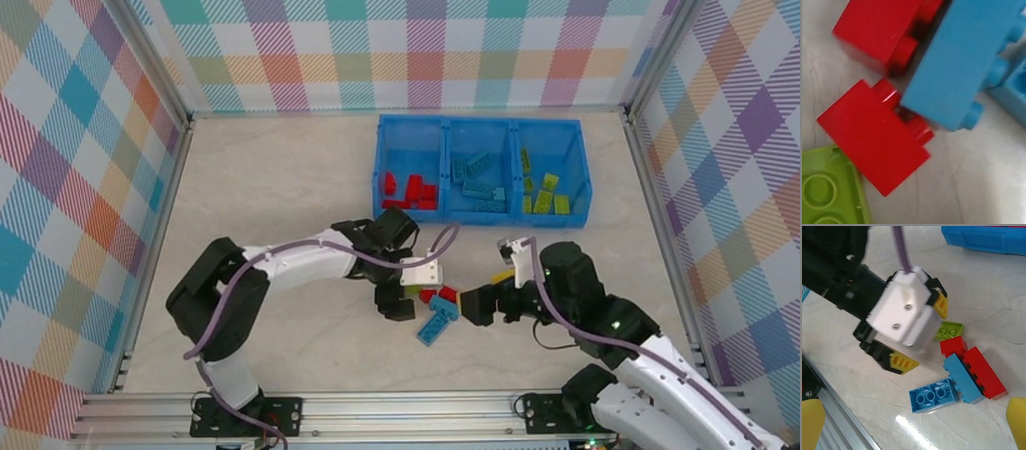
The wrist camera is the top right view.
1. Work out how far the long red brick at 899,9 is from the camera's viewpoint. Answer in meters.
0.092
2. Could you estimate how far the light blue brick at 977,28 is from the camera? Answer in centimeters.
9.3
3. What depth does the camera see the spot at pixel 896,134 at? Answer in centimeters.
9.2
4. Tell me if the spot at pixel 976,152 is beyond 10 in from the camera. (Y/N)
N
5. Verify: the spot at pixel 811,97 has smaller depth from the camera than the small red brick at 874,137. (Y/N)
N
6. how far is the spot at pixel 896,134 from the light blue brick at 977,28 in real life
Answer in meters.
0.040
